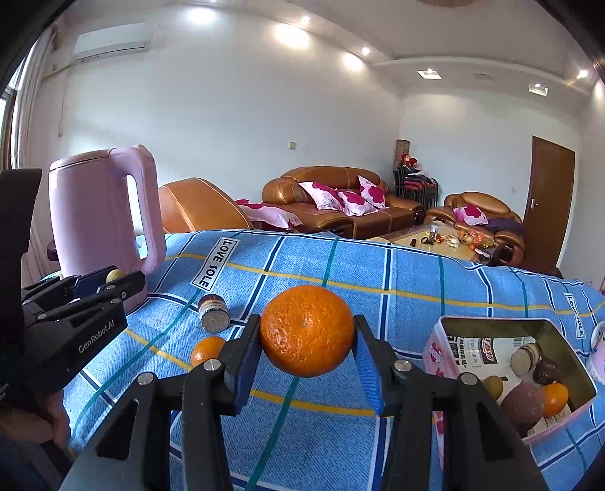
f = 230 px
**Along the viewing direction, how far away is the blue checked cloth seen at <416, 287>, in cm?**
26.8 cm

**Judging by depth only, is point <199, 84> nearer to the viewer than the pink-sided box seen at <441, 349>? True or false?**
false

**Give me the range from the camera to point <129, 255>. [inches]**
9.4 in

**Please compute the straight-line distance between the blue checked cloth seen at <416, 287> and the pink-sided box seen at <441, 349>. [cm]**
11.1 cm

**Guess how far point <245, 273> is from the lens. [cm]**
29.8 cm

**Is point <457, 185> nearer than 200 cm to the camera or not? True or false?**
false

